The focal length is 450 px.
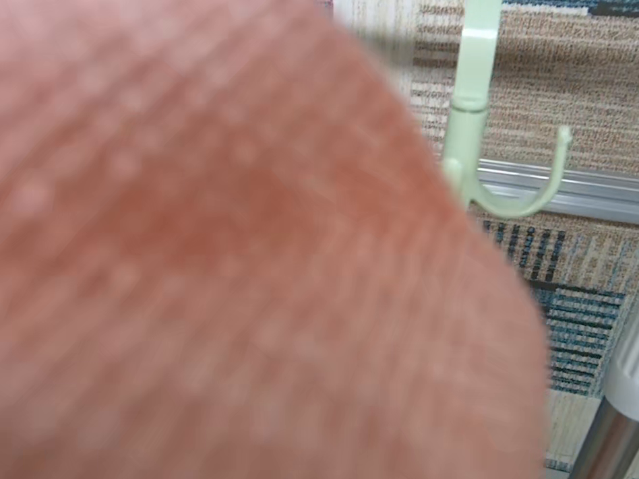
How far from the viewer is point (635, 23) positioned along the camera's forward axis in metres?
0.345

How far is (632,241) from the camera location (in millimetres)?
441

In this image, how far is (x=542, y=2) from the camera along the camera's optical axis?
353 mm

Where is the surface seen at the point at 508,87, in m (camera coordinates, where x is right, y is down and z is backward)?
(0.172, -0.129, -0.396)

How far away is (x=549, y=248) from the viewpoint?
0.468 metres

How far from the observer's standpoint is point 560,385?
0.545 metres

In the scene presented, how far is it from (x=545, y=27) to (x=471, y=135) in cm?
25.5

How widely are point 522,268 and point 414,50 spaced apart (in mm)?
249

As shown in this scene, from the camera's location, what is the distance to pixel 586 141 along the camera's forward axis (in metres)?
0.403

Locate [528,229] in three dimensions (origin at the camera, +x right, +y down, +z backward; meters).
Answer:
(0.221, -0.010, -0.463)

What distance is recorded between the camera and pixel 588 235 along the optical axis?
45.1cm

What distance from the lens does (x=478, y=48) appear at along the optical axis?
170 millimetres

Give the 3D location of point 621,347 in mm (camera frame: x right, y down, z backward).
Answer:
(142, 47, -205)

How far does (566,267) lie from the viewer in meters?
0.474
